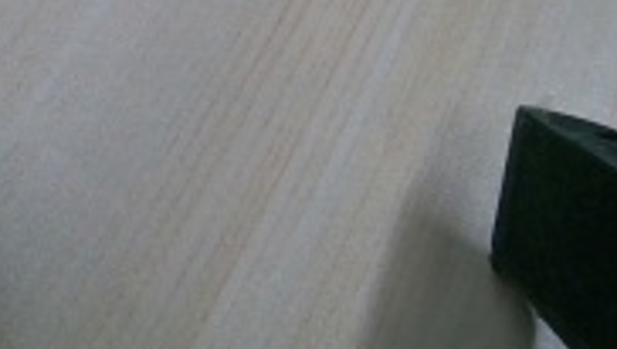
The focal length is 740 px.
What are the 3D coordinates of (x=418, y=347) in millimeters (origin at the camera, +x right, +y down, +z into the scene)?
(14, 23, 105)

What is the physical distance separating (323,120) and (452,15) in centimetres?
3.1

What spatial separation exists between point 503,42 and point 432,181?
0.03 metres

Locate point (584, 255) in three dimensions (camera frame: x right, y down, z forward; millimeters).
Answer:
(28, 8, 85)

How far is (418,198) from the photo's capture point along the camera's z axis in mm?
114

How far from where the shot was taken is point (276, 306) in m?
0.10

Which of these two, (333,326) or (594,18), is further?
(594,18)

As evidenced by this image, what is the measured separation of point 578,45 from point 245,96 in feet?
0.18

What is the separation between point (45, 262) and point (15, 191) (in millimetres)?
12

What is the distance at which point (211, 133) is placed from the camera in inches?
4.37

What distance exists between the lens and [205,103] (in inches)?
4.43

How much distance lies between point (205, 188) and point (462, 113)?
4.2cm

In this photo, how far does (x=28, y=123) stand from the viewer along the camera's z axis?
0.346 feet

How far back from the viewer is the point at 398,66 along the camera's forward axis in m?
0.12

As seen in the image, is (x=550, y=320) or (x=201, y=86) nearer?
(x=550, y=320)

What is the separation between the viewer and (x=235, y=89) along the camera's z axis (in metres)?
0.12

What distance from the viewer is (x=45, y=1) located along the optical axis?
11.4 cm

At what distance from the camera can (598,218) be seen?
0.08 m

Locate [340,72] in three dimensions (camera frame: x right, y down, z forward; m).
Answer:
(0.005, -0.016, 0.119)

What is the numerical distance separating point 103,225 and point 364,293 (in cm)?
3.7
